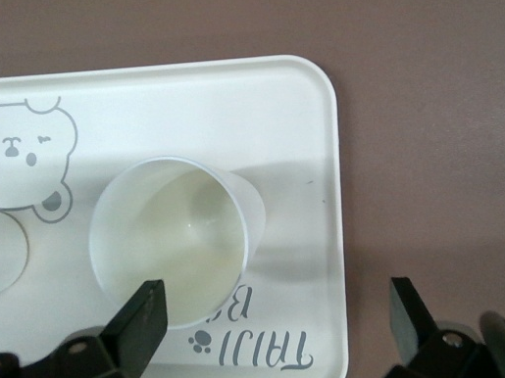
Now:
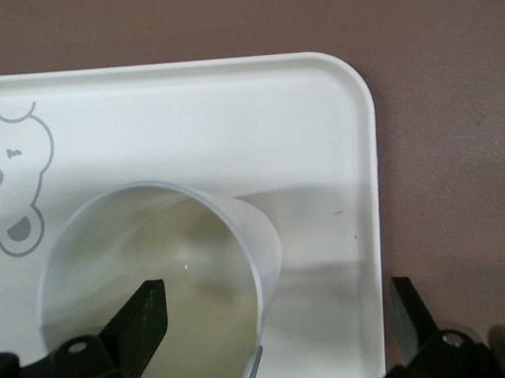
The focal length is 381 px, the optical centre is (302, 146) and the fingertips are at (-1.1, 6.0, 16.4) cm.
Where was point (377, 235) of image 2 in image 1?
[339, 199]
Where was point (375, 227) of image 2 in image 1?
[337, 193]
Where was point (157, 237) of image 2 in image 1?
[169, 202]
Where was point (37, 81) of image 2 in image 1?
[61, 80]
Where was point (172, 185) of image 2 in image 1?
[180, 162]
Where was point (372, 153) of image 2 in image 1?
[334, 135]
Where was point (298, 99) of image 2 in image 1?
[277, 92]
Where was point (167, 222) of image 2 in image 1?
[177, 189]
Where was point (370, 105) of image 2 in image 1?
[333, 97]
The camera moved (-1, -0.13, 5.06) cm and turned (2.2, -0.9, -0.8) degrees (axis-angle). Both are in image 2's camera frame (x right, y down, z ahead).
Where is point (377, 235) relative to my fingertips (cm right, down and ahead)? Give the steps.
In image 1: (339, 199)
Lens distortion: small
Without the rotation = (339, 199) rotated by (-2.2, 0.9, 0.8) degrees = (344, 215)
Parallax in x = 344 - 377 = -33 px
Pixels from centre = 344 - 302 = 42 px
Depth = (focal length * move right - pixels from centre * move ahead) / parallax = (381 * (-1) - 42 * 5.06) / (-33) = (-381 - 212.52) / (-33) = -593.52 / (-33) = 18.0 cm
Right of the camera = (x - centre x) * depth / focal length = (377 - 302) * 18.0 / 381 = 3.5 cm
Down from the camera = (y - centre y) * depth / focal length = (235 - 146) * 18.0 / 381 = 4.2 cm
Offset = (right, down, depth) - fingertips = (3.5, 4.2, 18.0) - (-1.1, 6.0, 16.4) = (4.6, -1.8, 1.6) cm
Is that point where the fingertips would close? no
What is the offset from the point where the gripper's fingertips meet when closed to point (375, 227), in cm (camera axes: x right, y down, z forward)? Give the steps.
In image 1: (337, 193)
Lens distortion: small
Without the rotation = (337, 193) rotated by (-2.2, 0.9, 0.8) degrees = (342, 209)
Parallax in x = 342 - 375 = -33 px
Pixels from centre = 342 - 302 = 40 px
Depth = (focal length * move right - pixels from centre * move ahead) / parallax = (381 * (-1) - 40 * 5.06) / (-33) = (-381 - 202.4) / (-33) = -583.4 / (-33) = 17.7 cm
Right of the camera = (x - centre x) * depth / focal length = (375 - 302) * 17.7 / 381 = 3.4 cm
Down from the camera = (y - centre y) * depth / focal length = (227 - 146) * 17.7 / 381 = 3.8 cm
Offset = (right, down, depth) - fingertips = (3.4, 3.8, 17.7) - (-1.1, 6.0, 16.4) = (4.5, -2.2, 1.3) cm
Is that point where the fingertips would close? no
